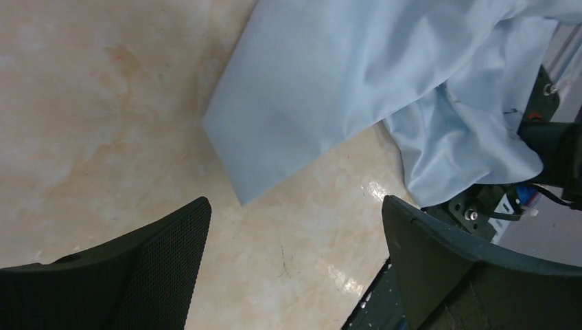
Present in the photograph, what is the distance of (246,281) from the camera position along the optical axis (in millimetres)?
237

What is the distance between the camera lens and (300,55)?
203 mm

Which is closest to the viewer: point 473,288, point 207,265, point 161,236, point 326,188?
point 473,288

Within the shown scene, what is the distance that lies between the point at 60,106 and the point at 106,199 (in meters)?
0.061

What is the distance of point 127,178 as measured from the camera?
191 millimetres

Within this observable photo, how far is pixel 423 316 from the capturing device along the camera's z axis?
0.332 ft

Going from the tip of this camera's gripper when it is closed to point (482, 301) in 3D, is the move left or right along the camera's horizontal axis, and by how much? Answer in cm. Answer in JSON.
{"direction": "right", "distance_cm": 4.4}

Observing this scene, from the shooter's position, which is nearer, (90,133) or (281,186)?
(90,133)

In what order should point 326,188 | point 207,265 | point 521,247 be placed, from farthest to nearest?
point 521,247 > point 326,188 > point 207,265

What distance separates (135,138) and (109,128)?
16mm

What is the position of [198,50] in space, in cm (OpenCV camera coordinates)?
(-6.5, -7.6, 19.6)

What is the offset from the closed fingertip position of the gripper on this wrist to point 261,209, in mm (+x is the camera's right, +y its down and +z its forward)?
(-27, 15, 83)

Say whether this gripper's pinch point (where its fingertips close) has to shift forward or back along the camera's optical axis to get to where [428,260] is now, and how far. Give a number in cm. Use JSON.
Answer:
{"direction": "back", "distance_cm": 5.2}

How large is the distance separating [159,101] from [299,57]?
9.7 cm

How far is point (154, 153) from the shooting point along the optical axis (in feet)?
0.641

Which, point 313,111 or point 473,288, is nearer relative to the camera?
point 473,288

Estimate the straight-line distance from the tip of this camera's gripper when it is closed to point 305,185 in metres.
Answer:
0.096

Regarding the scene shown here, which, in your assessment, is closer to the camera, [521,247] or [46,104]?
[46,104]

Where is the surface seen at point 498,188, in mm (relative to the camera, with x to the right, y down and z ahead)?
(226, 26, 328)

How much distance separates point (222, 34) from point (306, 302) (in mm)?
227

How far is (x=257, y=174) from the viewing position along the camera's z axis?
0.209 m

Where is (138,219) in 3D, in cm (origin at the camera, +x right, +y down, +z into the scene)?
(-10.5, 3.7, 19.8)

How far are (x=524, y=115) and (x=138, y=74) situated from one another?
0.377 m

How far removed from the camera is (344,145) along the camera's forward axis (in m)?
0.253

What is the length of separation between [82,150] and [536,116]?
0.436 meters

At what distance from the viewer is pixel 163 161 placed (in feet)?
0.651

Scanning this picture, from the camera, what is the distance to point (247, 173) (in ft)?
0.680
